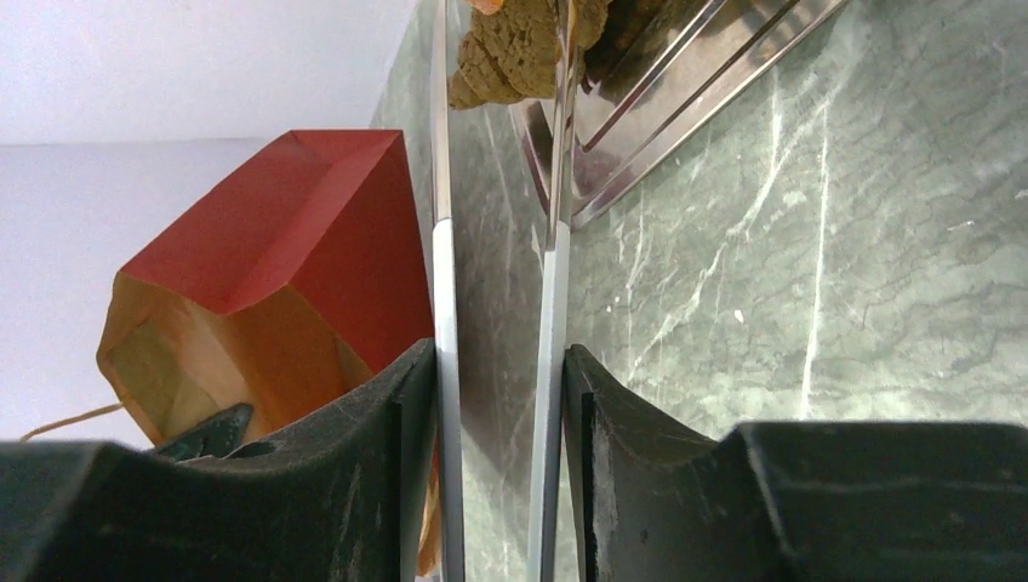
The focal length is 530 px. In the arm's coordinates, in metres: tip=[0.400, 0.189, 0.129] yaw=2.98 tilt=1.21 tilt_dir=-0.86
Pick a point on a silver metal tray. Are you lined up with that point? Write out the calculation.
Silver metal tray: at (712, 43)
Spot straight below the gripper: (787, 306)
Error right in the picture ~ -0.044 m
Error up in the picture ~ 0.101 m
Picture right, in the arm's axes = (cos(yaw), sin(yaw)) = (cos(2.98), sin(2.98)) = (-0.987, 0.161)
Picture up, in the arm's axes = (-sin(yaw), cos(yaw)) = (-0.161, -0.987)
Move = error right * picture right + error up * picture up = -0.044 * (-0.987, 0.161) + 0.101 * (-0.161, -0.987) = (0.027, -0.107) m
Goal = tip + move = (0.400, 0.189) + (0.027, -0.107) = (0.427, 0.082) m
Distance to move = sqrt(0.027**2 + (-0.107)**2) = 0.110 m
Lined up (within 0.02 m)? 0.110 >= 0.02, so no
